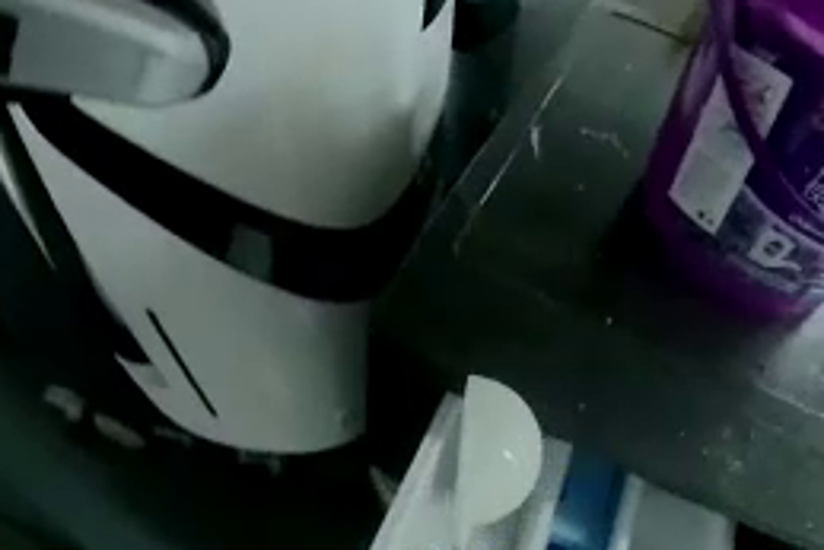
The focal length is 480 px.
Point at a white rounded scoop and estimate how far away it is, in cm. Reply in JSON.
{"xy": [494, 424], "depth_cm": 13.9}
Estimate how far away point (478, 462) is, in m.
0.132
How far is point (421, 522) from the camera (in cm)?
20.4
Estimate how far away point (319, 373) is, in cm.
57.6
